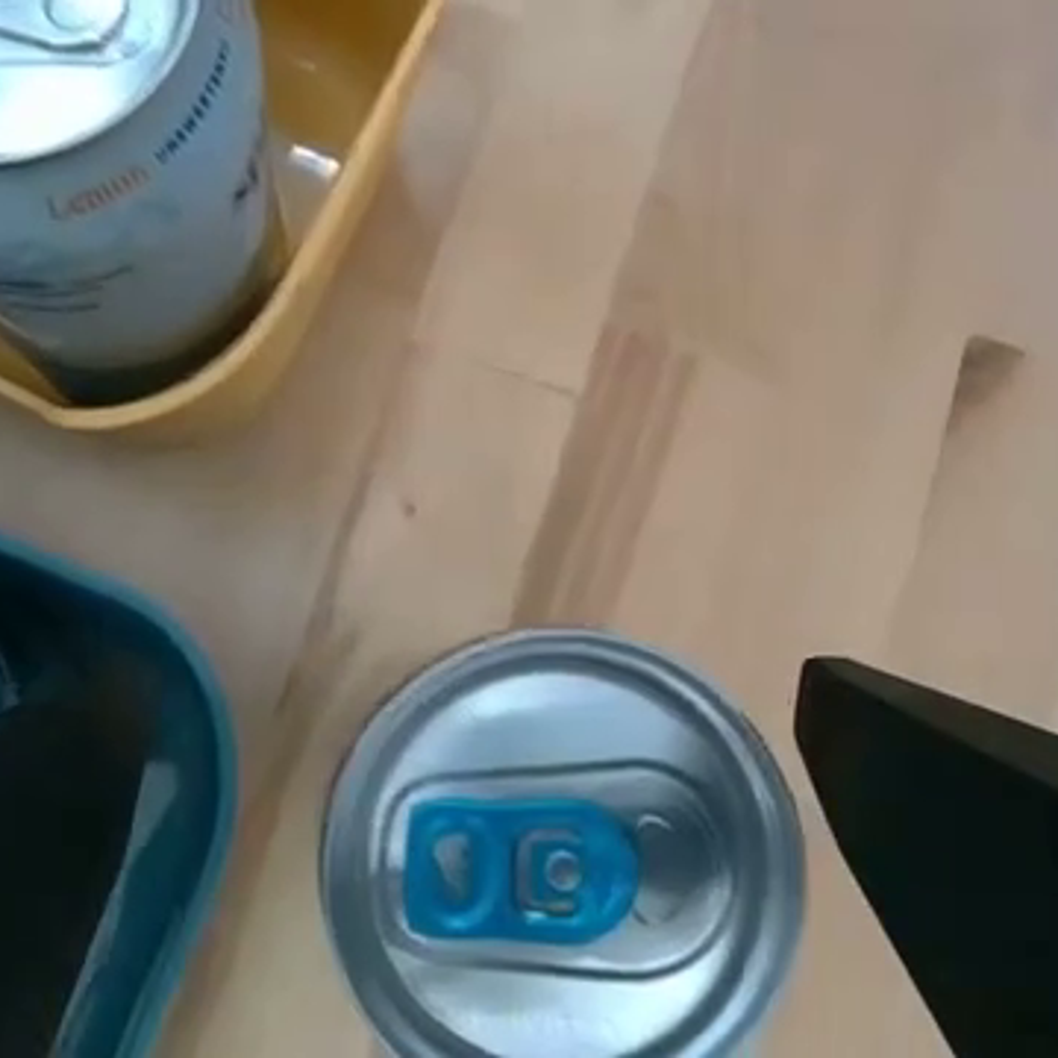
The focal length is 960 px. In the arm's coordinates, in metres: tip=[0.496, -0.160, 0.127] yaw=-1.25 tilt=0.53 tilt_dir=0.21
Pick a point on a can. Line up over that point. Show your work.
Can: at (583, 724)
Spot straight below the gripper: (406, 707)
Error right in the picture ≈ 0.011 m
Error up in the picture ≈ -0.003 m
Picture right, in the arm's axes = (cos(yaw), sin(yaw)) = (cos(-1.25), sin(-1.25)) = (0.315, -0.949)
Picture up, in the arm's axes = (-sin(yaw), cos(yaw)) = (0.949, 0.315)
Move = error right · picture right + error up · picture up = 0.011 · (0.315, -0.949) + (-0.003) · (0.949, 0.315) = (0.001, -0.011) m
Target = tip + move = (0.496, -0.160) + (0.001, -0.011) = (0.497, -0.171) m
Length of the move = √(0.001² + (-0.011)²) = 0.011 m
Lined up before the move (within 0.02 m)? 0.011 < 0.02, so yes
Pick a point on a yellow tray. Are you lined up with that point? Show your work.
Yellow tray: at (342, 45)
Spot straight below the gripper: (406, 707)
Error right in the picture ≈ -0.018 m
Error up in the picture ≈ 0.174 m
Picture right, in the arm's axes = (cos(yaw), sin(yaw)) = (cos(-1.25), sin(-1.25)) = (0.315, -0.949)
Picture up, in the arm's axes = (-sin(yaw), cos(yaw)) = (0.949, 0.315)
Move = error right · picture right + error up · picture up = -0.018 · (0.315, -0.949) + 0.174 · (0.949, 0.315) = (0.159, 0.072) m
Target = tip + move = (0.496, -0.160) + (0.159, 0.072) = (0.655, -0.088) m
Length of the move = √(0.159² + 0.072²) = 0.175 m
Lined up (within 0.02 m)? 0.175 ≥ 0.02, so no
